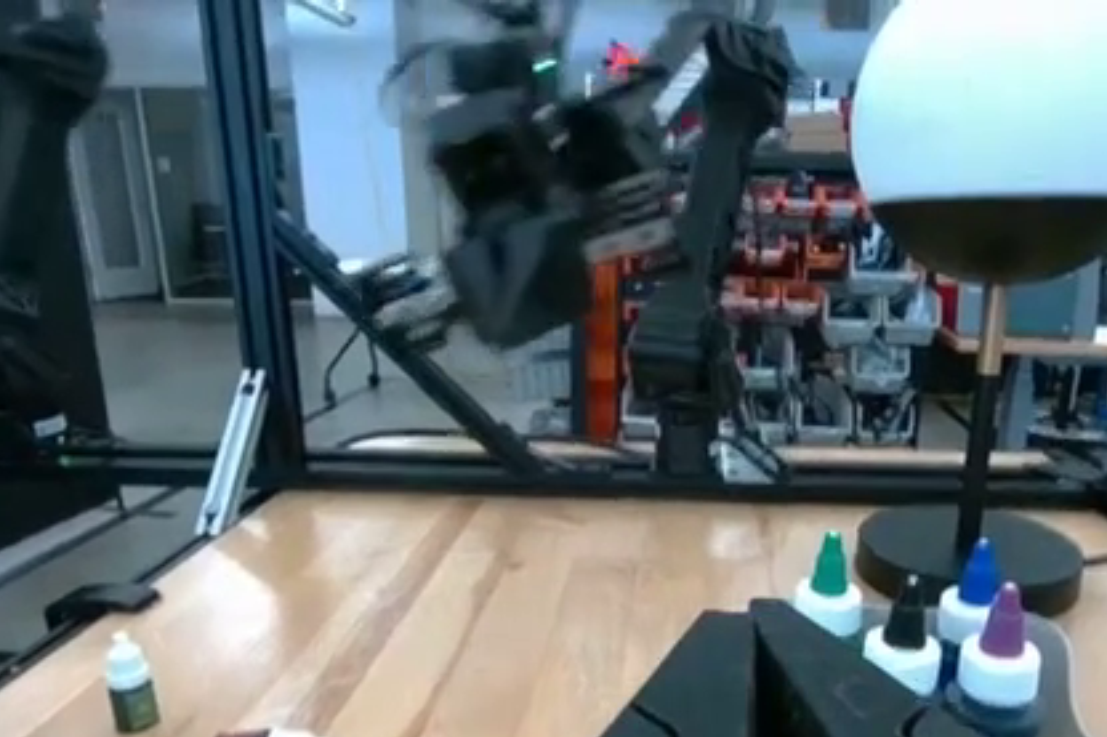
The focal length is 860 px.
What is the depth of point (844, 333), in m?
2.110
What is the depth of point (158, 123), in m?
4.479
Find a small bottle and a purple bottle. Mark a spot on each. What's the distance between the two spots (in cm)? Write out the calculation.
Small bottle: pixel (131, 687), depth ≈ 40.4 cm
Purple bottle: pixel (993, 690), depth ≈ 30.1 cm
Difference across the image ≈ 36.8 cm
Depth difference = 40.4 - 30.1 = 10.3 cm
Distance = √(difference across the image² + depth difference²) = √(36.8² + 10.3²) = 38.2 cm
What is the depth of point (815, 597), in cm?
34.6
